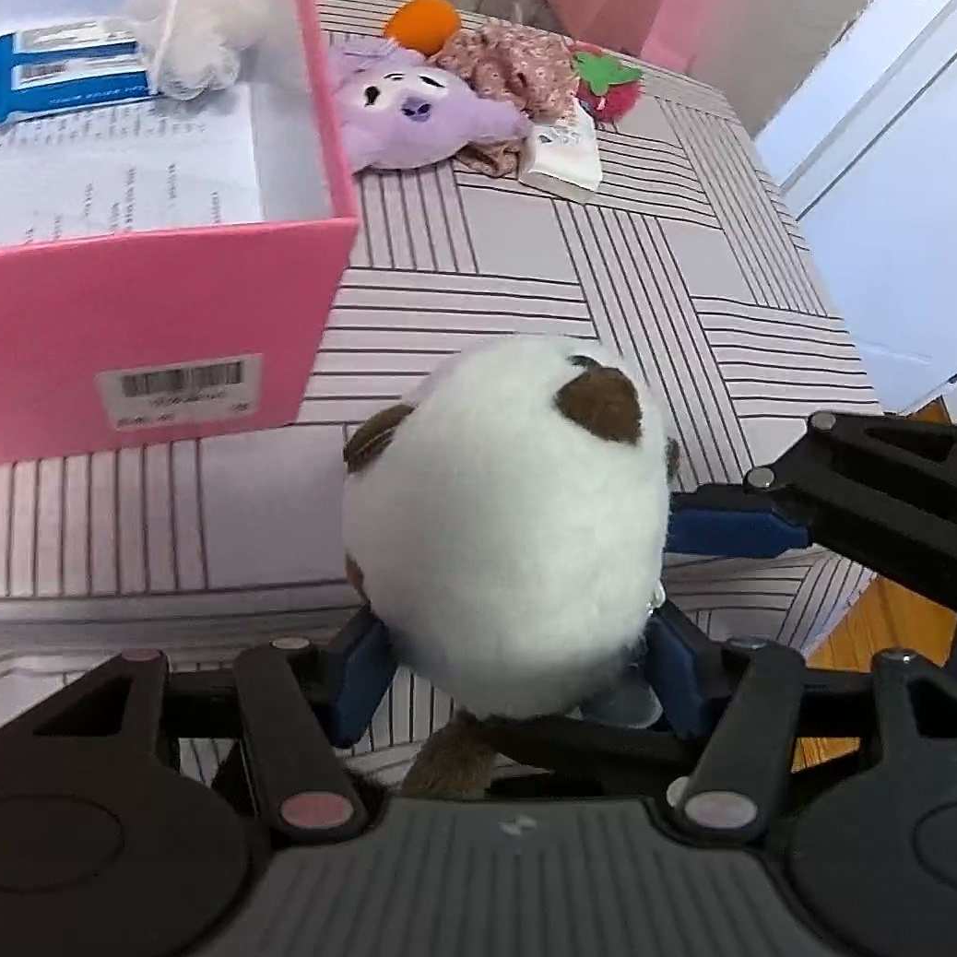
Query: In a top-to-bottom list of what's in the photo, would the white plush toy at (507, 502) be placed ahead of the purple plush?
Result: No.
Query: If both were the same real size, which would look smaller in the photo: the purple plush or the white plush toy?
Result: The purple plush.
